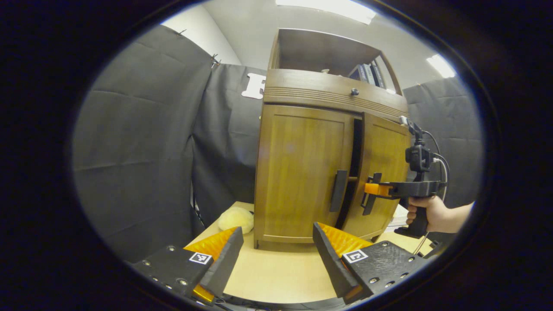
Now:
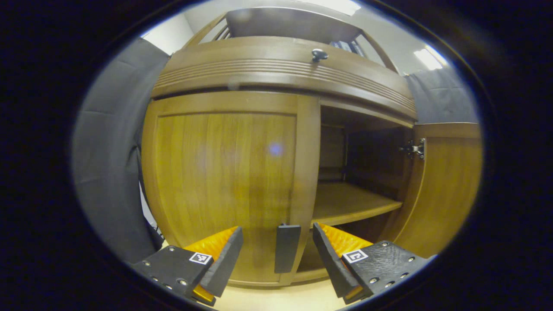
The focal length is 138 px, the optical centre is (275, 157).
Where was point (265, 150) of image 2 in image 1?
[330, 137]
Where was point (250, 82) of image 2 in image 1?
[322, 106]
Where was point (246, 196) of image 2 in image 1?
[320, 157]
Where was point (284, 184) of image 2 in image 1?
[337, 153]
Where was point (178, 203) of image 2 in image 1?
[281, 162]
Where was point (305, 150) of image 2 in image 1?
[345, 138]
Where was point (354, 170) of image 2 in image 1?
hidden
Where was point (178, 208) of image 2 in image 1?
[279, 166]
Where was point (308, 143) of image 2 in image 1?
[347, 135]
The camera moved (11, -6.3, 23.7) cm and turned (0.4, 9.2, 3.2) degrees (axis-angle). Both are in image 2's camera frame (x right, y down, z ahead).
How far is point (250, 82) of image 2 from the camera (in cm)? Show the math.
Same point in image 1: (322, 106)
Lens distortion: too large to triangulate
Depth ≈ 16.9 cm
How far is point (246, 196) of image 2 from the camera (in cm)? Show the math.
Same point in image 1: (320, 157)
Lens distortion: too large to triangulate
Depth ≈ 18.2 cm
